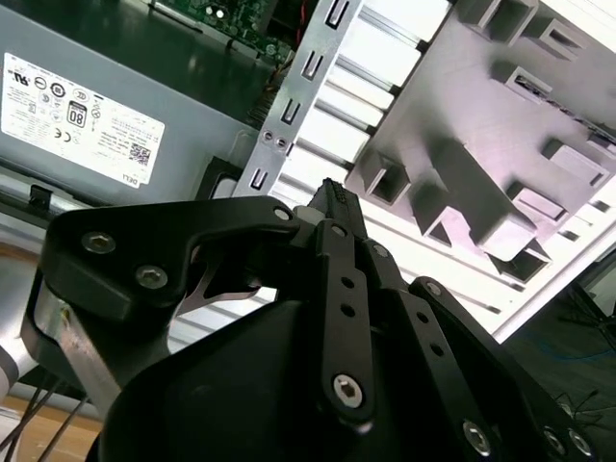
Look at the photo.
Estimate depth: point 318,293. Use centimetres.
Around 8.9 centimetres

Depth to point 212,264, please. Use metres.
Around 0.104 metres

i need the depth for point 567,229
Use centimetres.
Around 39.2 centimetres

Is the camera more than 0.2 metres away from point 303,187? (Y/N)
Y

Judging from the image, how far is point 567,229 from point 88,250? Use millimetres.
Around 447 millimetres

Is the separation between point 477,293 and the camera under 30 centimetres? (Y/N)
N

